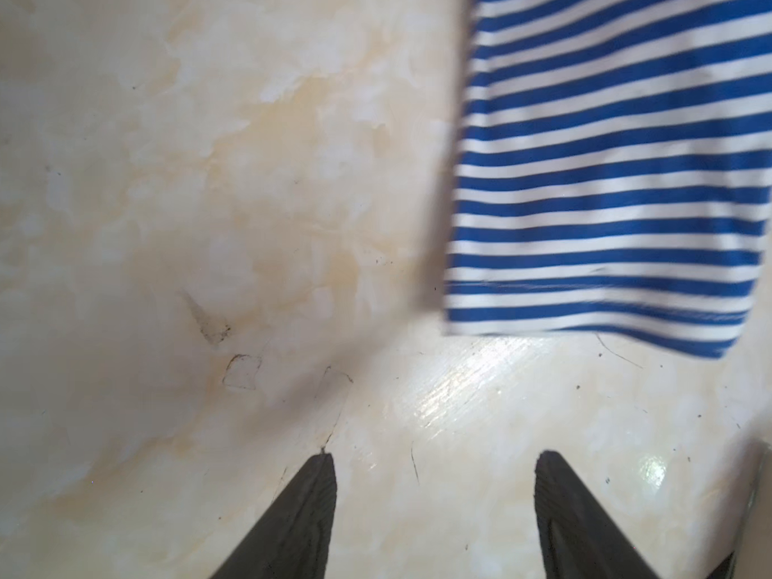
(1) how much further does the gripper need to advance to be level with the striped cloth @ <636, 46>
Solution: 8.4 centimetres
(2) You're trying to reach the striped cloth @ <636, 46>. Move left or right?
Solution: right
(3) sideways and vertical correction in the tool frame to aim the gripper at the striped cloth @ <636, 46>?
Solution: right 7.1 centimetres, up 9.3 centimetres
